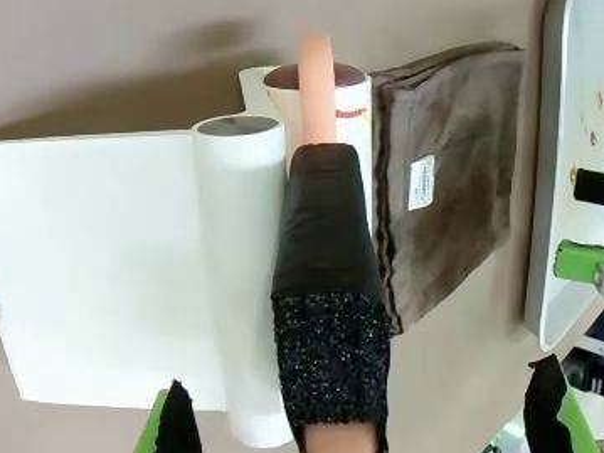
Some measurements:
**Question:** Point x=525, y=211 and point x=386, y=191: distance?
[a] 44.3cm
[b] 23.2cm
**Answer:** b

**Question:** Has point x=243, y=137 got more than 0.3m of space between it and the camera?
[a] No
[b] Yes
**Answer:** a

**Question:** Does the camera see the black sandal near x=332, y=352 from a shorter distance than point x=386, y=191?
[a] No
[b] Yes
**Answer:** b

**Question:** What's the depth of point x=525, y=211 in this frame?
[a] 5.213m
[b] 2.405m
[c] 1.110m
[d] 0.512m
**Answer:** d

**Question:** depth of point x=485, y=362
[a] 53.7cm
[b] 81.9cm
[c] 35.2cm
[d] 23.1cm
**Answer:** a

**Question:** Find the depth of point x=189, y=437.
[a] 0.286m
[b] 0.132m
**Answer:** b

